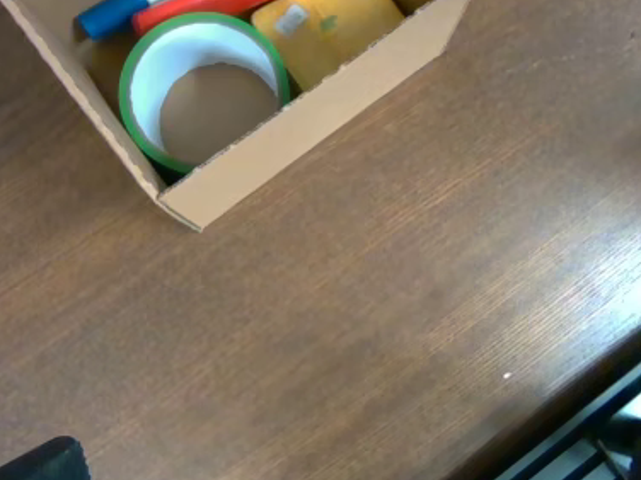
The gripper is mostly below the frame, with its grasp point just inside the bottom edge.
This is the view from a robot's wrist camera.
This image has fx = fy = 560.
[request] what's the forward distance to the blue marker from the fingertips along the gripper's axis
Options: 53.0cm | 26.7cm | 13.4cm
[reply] 26.7cm
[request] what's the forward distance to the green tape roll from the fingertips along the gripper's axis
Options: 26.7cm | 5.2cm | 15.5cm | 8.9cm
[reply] 26.7cm
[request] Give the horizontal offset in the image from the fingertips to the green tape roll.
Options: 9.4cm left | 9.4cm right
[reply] 9.4cm left
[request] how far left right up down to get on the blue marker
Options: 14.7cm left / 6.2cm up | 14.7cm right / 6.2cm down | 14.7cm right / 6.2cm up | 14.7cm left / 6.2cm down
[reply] 14.7cm left / 6.2cm up
